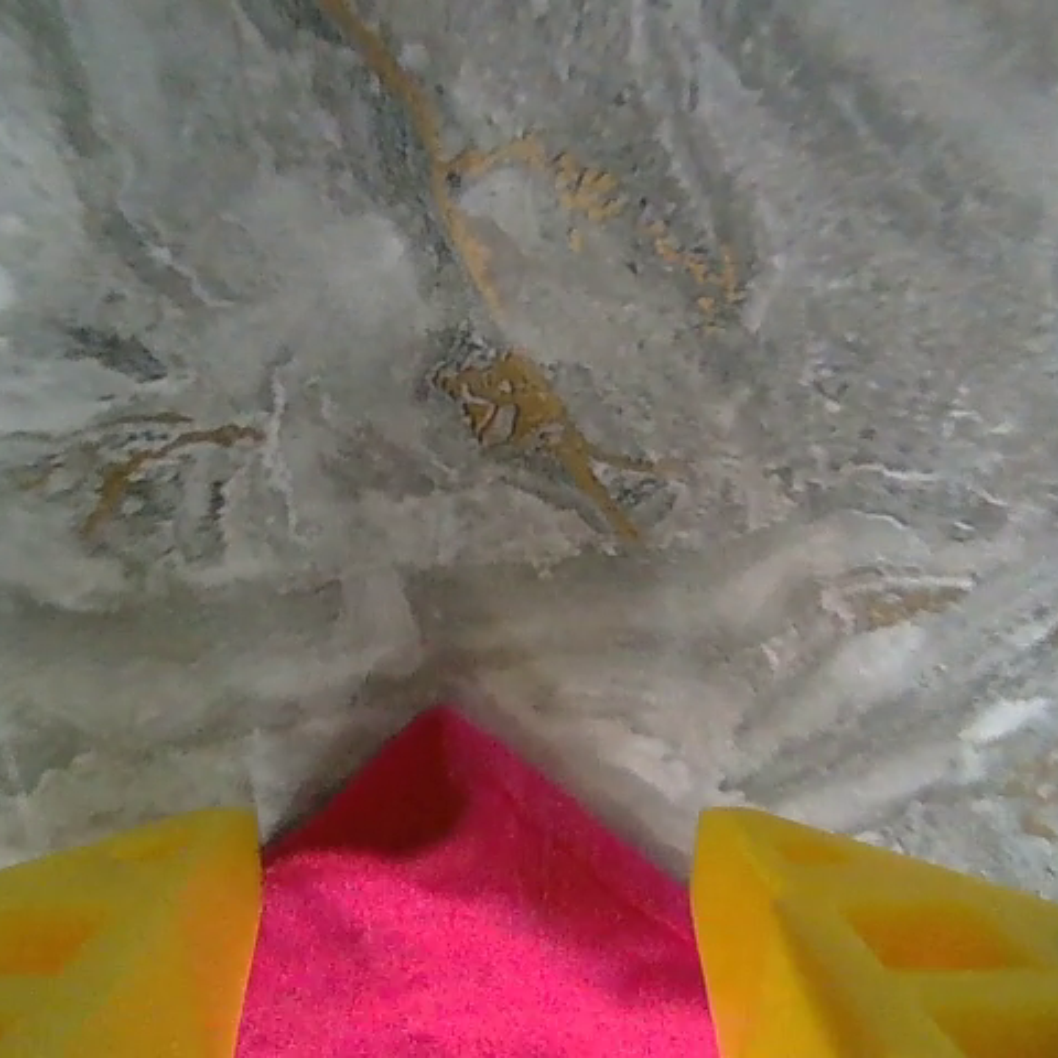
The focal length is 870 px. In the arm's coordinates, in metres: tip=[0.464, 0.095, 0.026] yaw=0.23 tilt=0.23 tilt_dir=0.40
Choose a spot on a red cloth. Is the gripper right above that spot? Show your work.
Red cloth: at (455, 913)
Spot straight below the gripper: (465, 826)
Offset right in the image ≈ -0.001 m
Offset up in the image ≈ -0.012 m
Image right, in the arm's axes = (cos(yaw), sin(yaw)) = (cos(0.23), sin(0.23)) = (0.974, 0.228)
Image up, in the arm's axes = (-sin(yaw), cos(yaw)) = (-0.228, 0.974)
Move = offset right × image right + offset up × image up = -0.001 × (0.974, 0.228) + (-0.012) × (-0.228, 0.974) = (0.002, -0.012) m
Goal = tip + move = (0.464, 0.095) + (0.002, -0.012) = (0.466, 0.083) m
Length of the move = √(0.002² + (-0.012)²) = 0.012 m
Lined up (within 0.02 m)? 0.012 < 0.02, so yes
